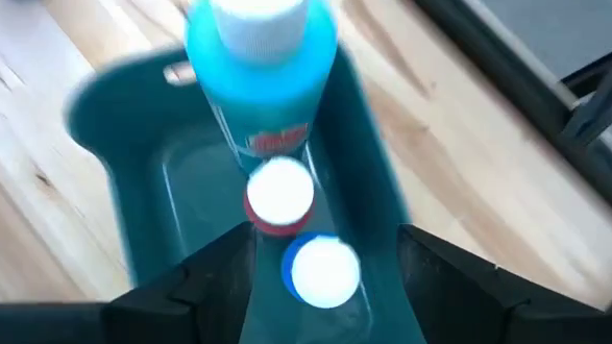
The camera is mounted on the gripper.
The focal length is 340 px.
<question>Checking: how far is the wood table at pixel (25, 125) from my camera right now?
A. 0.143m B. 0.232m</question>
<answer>B</answer>
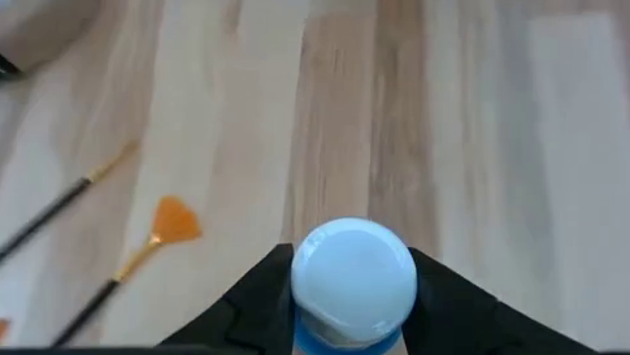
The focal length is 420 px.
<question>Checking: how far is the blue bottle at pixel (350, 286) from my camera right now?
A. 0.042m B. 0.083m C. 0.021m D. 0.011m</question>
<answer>B</answer>
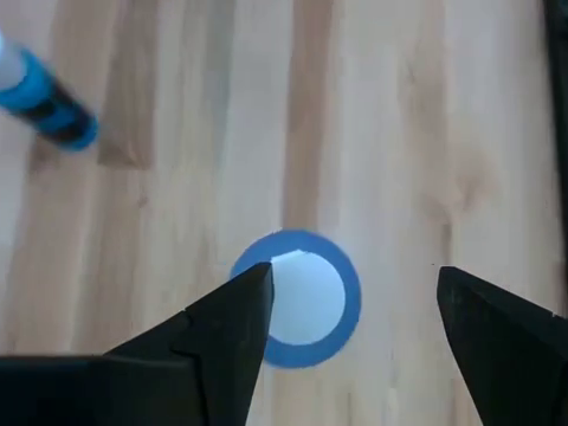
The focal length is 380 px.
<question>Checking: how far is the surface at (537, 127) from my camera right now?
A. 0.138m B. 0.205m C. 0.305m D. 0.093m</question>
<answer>C</answer>
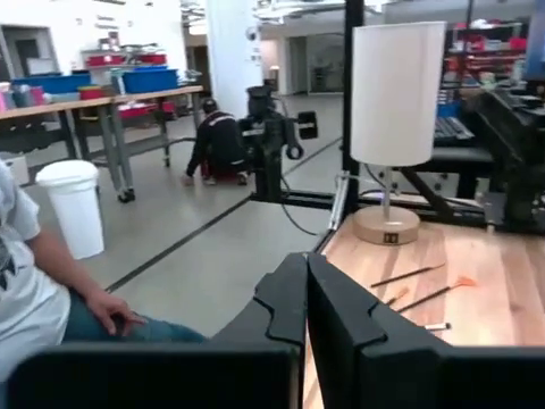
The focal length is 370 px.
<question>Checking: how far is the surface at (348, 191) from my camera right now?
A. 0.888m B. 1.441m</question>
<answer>A</answer>
